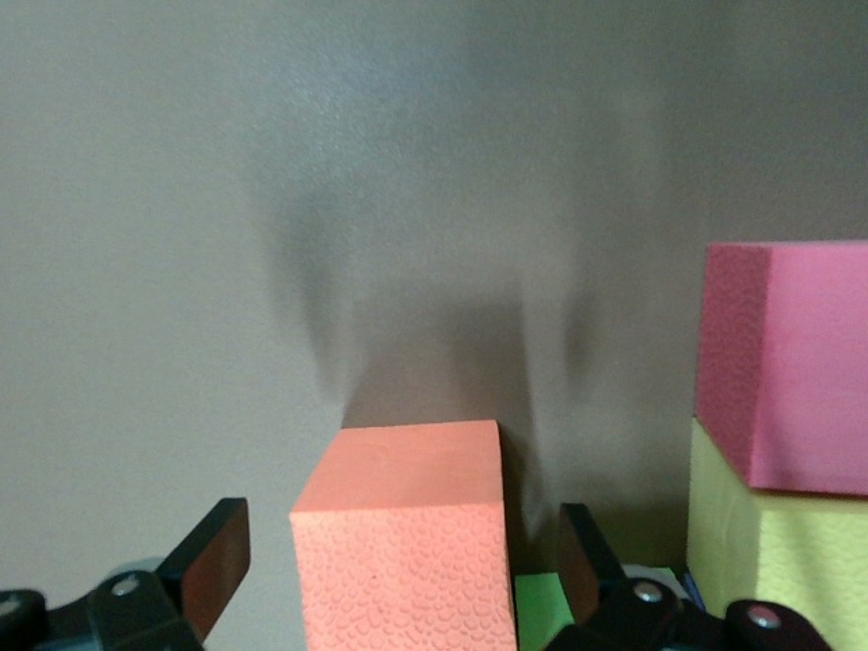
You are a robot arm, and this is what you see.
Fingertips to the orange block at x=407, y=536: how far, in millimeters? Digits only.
27
